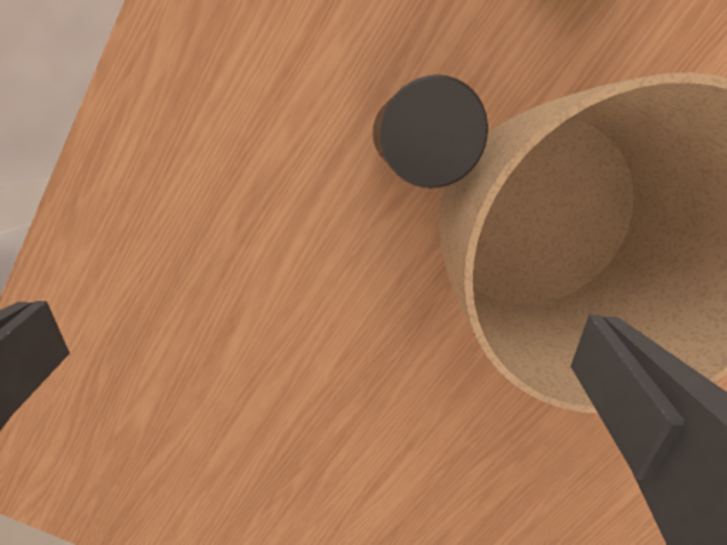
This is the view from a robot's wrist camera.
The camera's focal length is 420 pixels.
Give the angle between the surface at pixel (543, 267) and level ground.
Roughly 0°
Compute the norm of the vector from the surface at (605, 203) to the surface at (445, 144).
Roughly 0.130 meters
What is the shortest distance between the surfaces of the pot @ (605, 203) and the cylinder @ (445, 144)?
Roughly 0.005 meters
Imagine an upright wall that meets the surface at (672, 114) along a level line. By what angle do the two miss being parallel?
Roughly 4°
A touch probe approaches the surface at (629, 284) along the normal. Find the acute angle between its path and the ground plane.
Roughly 7°
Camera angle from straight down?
Roughly 19°
